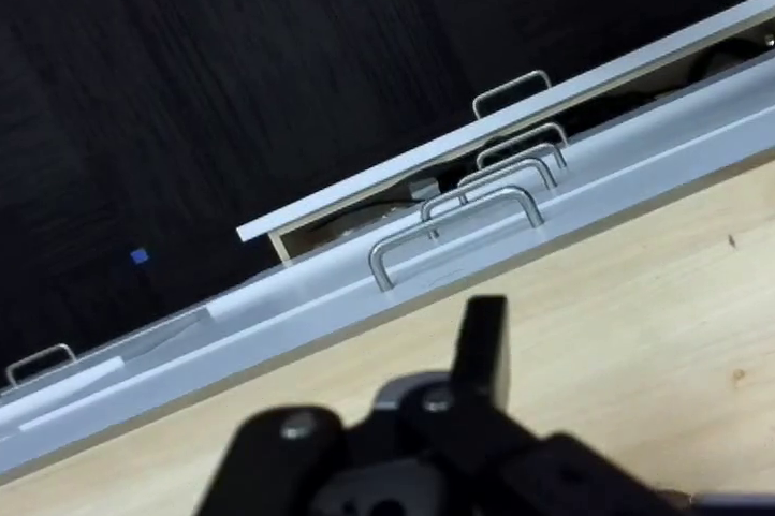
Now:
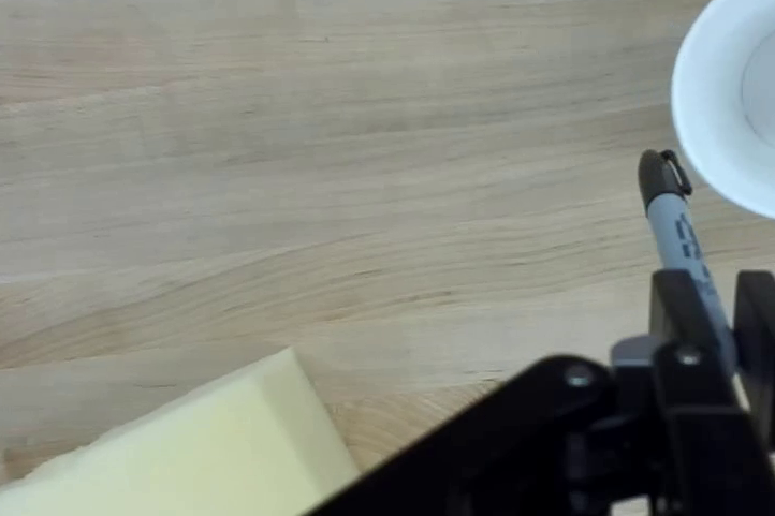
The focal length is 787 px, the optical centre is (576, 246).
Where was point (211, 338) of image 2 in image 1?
out of view
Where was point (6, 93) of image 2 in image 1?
out of view
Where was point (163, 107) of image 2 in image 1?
out of view
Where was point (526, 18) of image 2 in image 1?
hidden
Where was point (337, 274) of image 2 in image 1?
out of view
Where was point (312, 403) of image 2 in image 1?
out of view
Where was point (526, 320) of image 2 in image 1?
out of view
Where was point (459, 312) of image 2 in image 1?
out of view
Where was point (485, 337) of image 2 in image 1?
out of view
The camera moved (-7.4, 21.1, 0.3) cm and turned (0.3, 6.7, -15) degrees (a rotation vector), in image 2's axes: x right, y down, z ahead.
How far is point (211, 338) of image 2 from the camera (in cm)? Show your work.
Same point in image 1: out of view, so can't triangulate
Estimated depth ≈ 39.1 cm
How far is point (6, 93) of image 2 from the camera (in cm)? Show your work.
Same point in image 1: out of view, so can't triangulate
Estimated depth ≈ 36.4 cm
